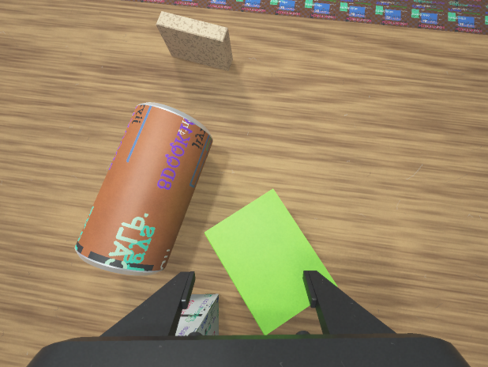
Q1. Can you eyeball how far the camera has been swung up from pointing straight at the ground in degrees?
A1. 11

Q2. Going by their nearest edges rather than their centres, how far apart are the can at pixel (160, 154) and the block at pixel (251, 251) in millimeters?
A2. 28

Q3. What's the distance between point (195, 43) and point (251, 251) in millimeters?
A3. 195

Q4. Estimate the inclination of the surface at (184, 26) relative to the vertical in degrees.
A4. 88

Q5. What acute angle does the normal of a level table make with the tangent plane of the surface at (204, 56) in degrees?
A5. 0

